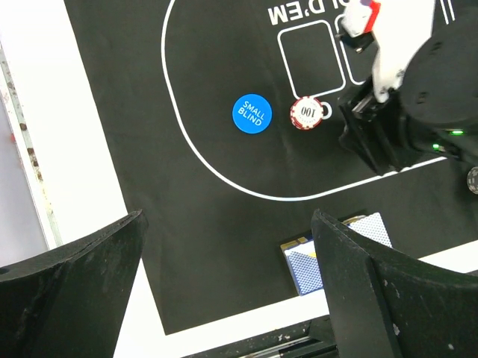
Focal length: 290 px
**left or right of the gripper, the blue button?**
Right, judging by the image.

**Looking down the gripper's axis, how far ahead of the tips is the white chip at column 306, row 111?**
225 mm ahead.

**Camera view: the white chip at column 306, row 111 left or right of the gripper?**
Right, I think.

